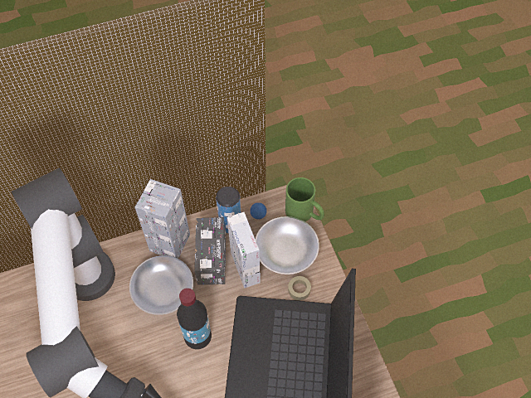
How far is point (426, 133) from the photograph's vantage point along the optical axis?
2674 millimetres

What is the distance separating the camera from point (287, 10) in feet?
9.833

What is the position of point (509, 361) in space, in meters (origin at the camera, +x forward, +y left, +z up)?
(2.228, -0.772, -0.517)

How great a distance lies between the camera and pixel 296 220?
1632 millimetres

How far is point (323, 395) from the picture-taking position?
1.448m

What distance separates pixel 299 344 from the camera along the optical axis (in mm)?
1502

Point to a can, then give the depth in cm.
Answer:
(227, 203), 153.7 cm

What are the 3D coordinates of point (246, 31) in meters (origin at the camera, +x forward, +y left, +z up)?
(1.666, 0.046, 0.396)

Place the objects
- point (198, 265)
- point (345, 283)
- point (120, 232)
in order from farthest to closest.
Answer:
point (120, 232), point (198, 265), point (345, 283)

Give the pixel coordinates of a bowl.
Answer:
(159,284)

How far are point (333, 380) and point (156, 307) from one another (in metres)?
0.426

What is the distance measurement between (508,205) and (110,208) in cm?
139.4

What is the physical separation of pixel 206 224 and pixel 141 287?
0.203 m

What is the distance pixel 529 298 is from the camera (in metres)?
2.335

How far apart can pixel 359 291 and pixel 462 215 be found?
48.0 centimetres

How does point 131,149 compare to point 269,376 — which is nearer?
point 269,376

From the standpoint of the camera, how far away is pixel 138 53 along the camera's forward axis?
1.603 meters

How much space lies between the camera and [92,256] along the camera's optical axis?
1.448 metres
